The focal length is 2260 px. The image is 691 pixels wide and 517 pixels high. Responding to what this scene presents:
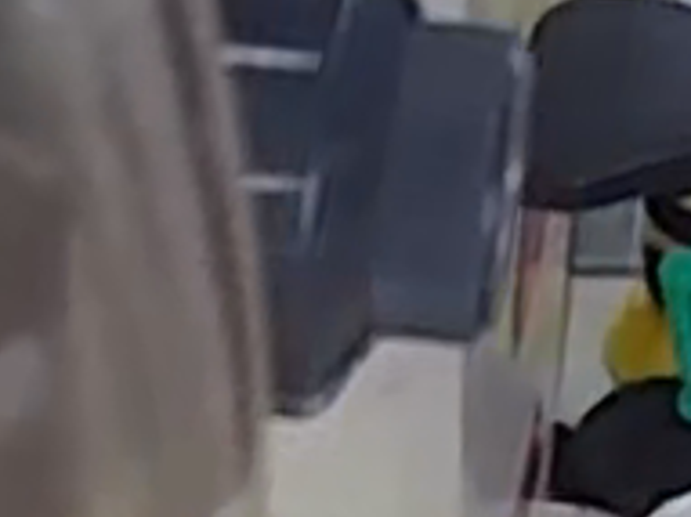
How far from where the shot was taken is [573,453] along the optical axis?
604 mm

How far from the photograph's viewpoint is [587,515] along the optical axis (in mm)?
587

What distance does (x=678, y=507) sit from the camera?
22.47 inches

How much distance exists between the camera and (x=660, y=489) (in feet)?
1.889

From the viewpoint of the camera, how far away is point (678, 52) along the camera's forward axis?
0.396 m

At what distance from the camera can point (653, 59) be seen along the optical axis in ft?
1.299
